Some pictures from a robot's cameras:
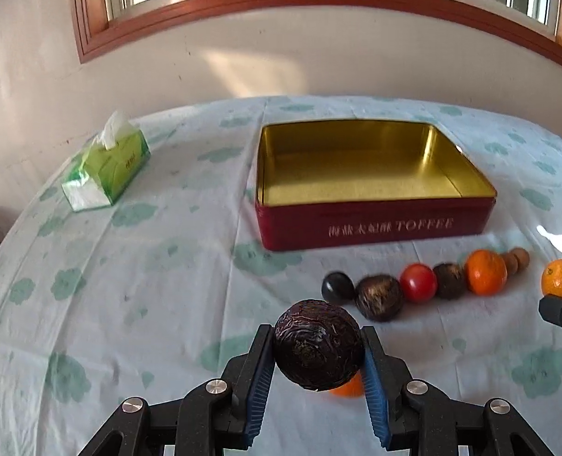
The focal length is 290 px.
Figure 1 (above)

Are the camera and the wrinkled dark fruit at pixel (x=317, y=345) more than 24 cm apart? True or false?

false

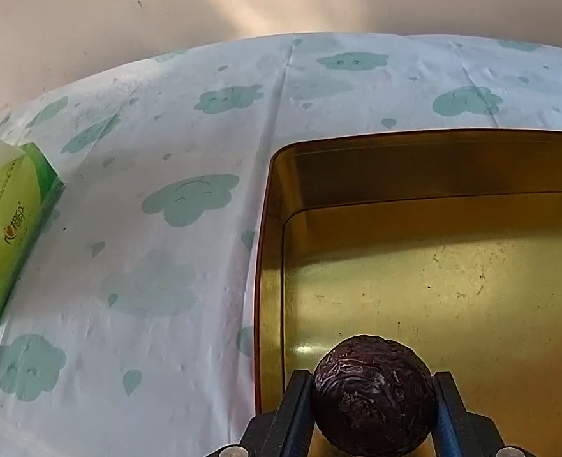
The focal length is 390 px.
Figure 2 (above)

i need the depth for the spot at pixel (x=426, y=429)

9.1 cm

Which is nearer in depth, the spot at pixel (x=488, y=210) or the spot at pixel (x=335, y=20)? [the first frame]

the spot at pixel (x=488, y=210)

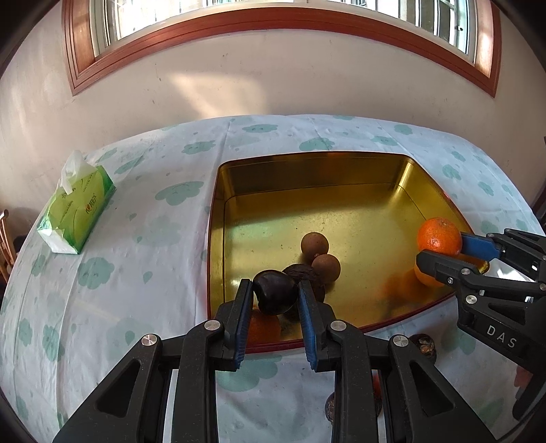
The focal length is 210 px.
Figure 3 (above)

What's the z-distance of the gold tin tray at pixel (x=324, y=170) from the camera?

22.8 cm

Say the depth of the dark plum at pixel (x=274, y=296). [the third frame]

10.9 cm

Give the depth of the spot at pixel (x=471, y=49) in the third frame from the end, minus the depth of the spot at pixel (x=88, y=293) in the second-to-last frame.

29.4 cm

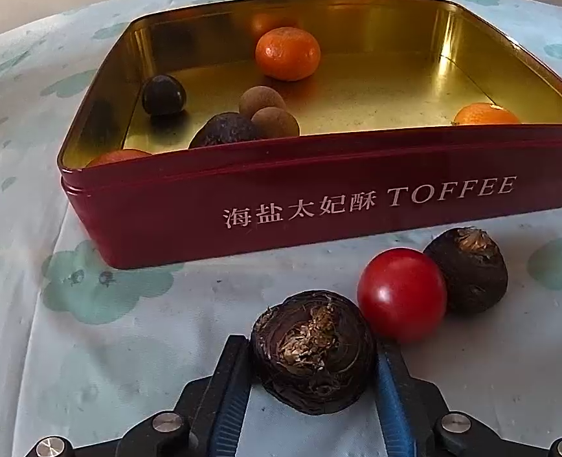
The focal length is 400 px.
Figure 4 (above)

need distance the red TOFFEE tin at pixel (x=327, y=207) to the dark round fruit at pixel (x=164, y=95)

13.3 cm

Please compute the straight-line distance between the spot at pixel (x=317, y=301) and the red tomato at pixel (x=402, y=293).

2.6 cm

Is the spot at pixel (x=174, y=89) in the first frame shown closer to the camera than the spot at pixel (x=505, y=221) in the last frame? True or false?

false

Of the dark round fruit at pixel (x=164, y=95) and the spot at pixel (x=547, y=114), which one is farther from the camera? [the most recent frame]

the dark round fruit at pixel (x=164, y=95)

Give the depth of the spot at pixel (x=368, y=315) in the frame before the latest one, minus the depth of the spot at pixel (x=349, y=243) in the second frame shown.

-5.8 cm

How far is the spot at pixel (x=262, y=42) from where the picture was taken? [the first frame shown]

60.4 cm

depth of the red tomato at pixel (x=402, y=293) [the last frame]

11.3 cm

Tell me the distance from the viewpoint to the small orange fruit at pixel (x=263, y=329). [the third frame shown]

12.4 cm

